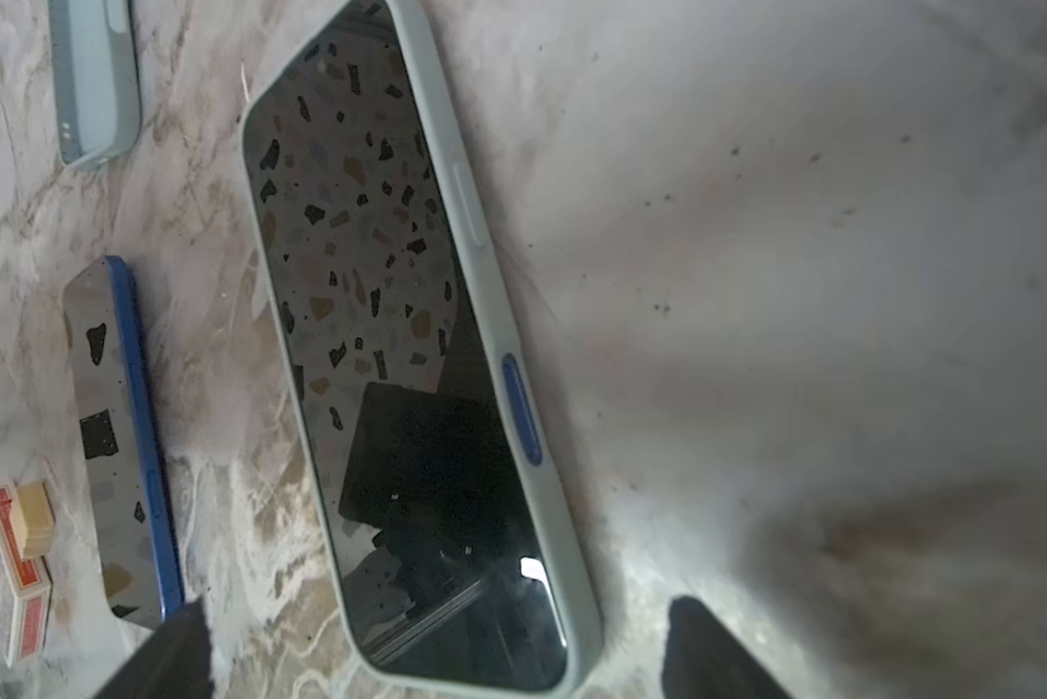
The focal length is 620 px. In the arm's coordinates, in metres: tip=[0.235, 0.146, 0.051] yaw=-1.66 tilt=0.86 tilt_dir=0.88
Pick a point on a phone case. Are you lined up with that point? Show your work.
Phone case: pixel (564, 566)
Spot straight below the gripper: (555, 564)
Gap right in the picture ≈ 0.001 m
Gap up in the picture ≈ -0.001 m
Picture right, in the arm's axes = (cos(yaw), sin(yaw)) = (cos(-1.66), sin(-1.66)) = (-0.089, -0.996)
Picture up, in the arm's axes = (-sin(yaw), cos(yaw)) = (0.996, -0.089)
Move = gap right * picture right + gap up * picture up = 0.001 * (-0.089, -0.996) + (-0.001) * (0.996, -0.089) = (-0.001, -0.001) m
Goal = tip + move = (0.235, 0.146) + (-0.001, -0.001) = (0.234, 0.145) m
Length of the move = sqrt((-0.001)^2 + (-0.001)^2) = 0.001 m
Lined up (within 0.02 m)? 0.001 < 0.02, so yes
